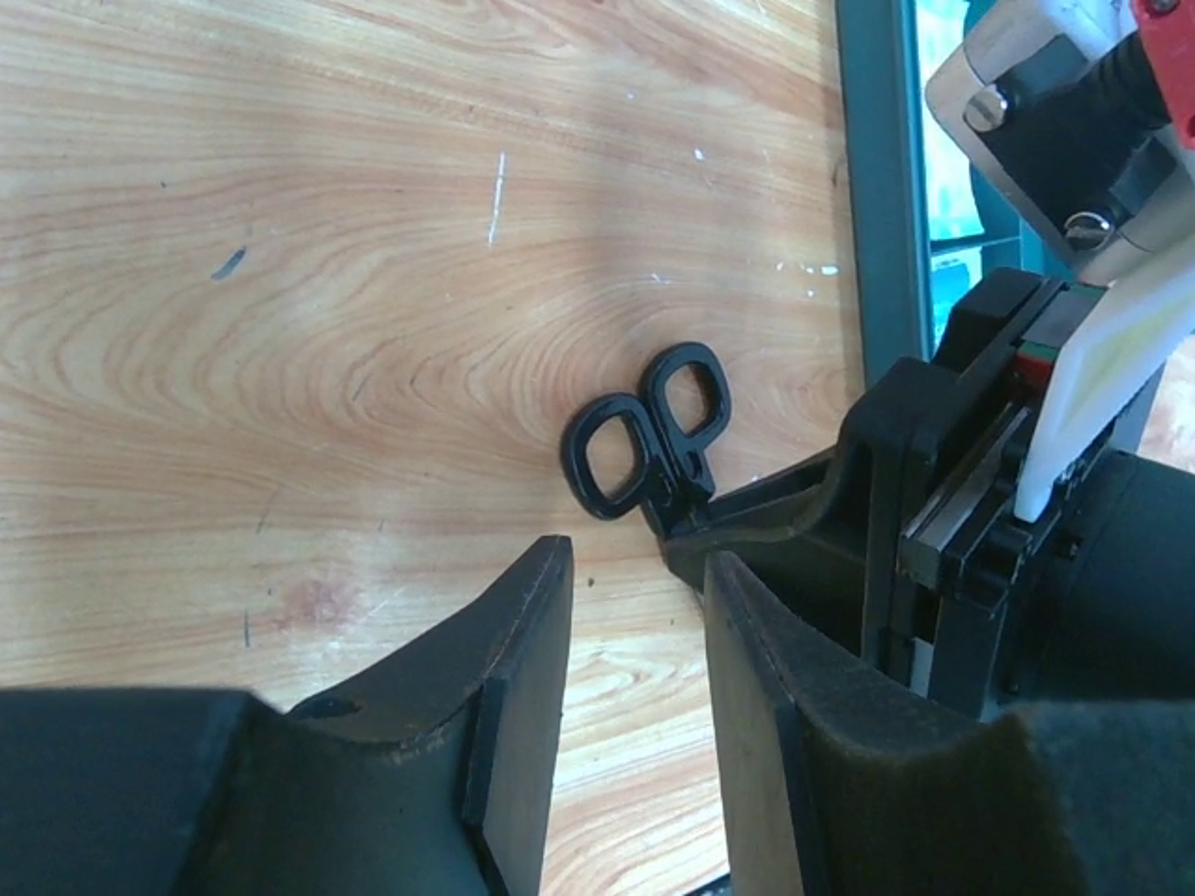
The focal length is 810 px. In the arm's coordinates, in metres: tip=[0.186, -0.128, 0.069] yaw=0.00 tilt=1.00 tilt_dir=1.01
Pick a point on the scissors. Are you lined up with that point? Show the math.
Scissors: at (671, 484)
Where the gripper would land, going straight down: (465, 511)
Offset right in the image ≈ 0.064 m
Offset up in the image ≈ 0.004 m
Image right, in the arm's axes = (cos(yaw), sin(yaw)) = (cos(0.00), sin(0.00)) = (1.000, 0.000)
Image up, in the arm's axes = (-sin(yaw), cos(yaw)) = (0.000, 1.000)
Move = offset right * image right + offset up * image up = 0.064 * (1.000, 0.000) + 0.004 * (0.000, 1.000) = (0.064, 0.004) m
Goal = tip + move = (0.186, -0.128) + (0.064, 0.004) = (0.250, -0.124) m
Length of the move = sqrt(0.064^2 + 0.004^2) = 0.064 m
Lined up (within 0.02 m)? 0.064 >= 0.02, so no
